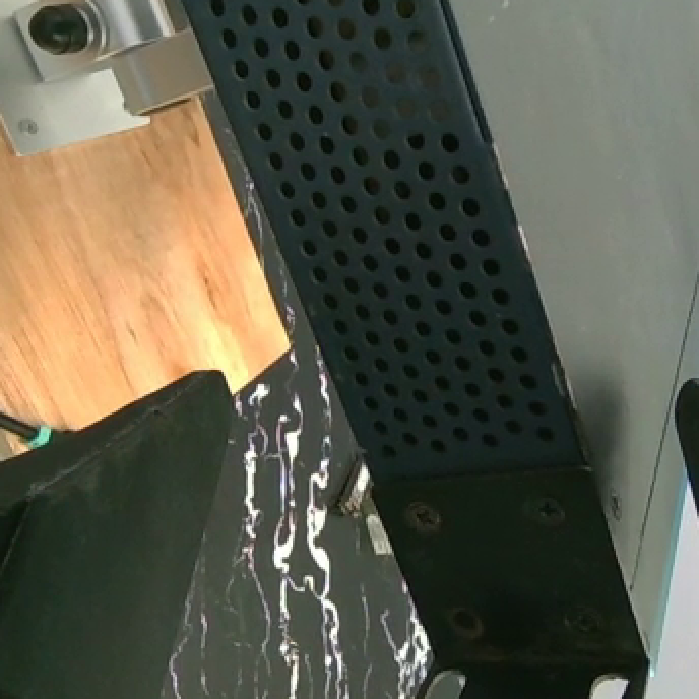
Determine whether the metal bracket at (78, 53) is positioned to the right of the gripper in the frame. No
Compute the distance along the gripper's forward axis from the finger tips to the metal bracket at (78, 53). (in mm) 257 millimetres along the approach axis.
